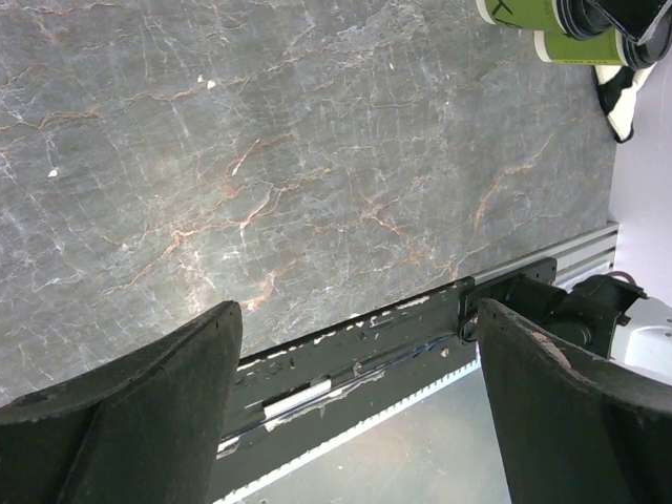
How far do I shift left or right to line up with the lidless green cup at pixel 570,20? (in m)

0.182 m to the right

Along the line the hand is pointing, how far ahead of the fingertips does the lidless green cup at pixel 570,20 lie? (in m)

0.317 m

